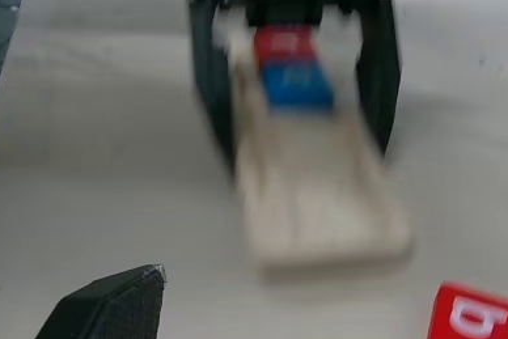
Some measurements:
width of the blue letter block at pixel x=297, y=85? 3.0 cm
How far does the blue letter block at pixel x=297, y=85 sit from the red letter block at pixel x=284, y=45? 3.2 cm
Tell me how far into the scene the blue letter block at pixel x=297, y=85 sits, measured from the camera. 24.0 cm
